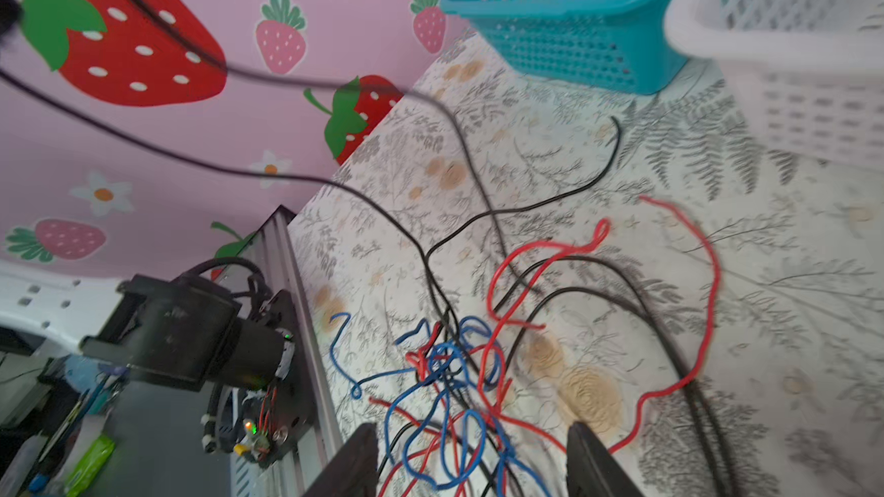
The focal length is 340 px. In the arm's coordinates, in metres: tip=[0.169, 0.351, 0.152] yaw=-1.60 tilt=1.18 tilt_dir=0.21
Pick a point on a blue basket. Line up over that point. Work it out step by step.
Blue basket: pixel (604, 27)
Where the gripper would land: (592, 482)
Offset right in the image ≈ 0.085 m
Offset up in the image ≈ 0.243 m
Image right, in the arm's axes = (cos(yaw), sin(yaw)) = (cos(-1.60), sin(-1.60)) = (-0.029, -1.000)
Image up, in the arm's axes = (-sin(yaw), cos(yaw)) = (1.000, -0.029)
Move = offset right * image right + offset up * image up = 0.085 * (-0.029, -1.000) + 0.243 * (1.000, -0.029) = (0.241, -0.092) m
Goal = tip + move = (0.169, 0.351) + (0.241, -0.092) = (0.410, 0.259) m
Length of the move = sqrt(0.241^2 + (-0.092)^2) = 0.258 m
Lined up before the move (within 0.02 m)? 0.258 >= 0.02, so no
